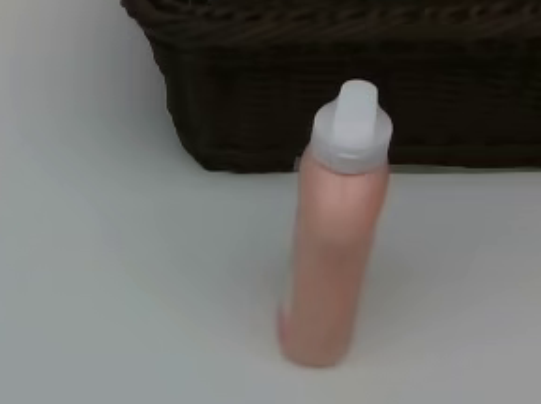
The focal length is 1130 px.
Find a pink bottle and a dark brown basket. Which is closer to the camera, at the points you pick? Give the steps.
Pink bottle: pixel (343, 165), depth ~ 39.2 cm
Dark brown basket: pixel (530, 19), depth ~ 45.6 cm
Comparison: 39.2 < 45.6
Closer to the camera: pink bottle
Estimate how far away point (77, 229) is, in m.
0.520
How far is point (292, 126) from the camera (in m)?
0.513
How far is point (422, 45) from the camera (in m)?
0.470
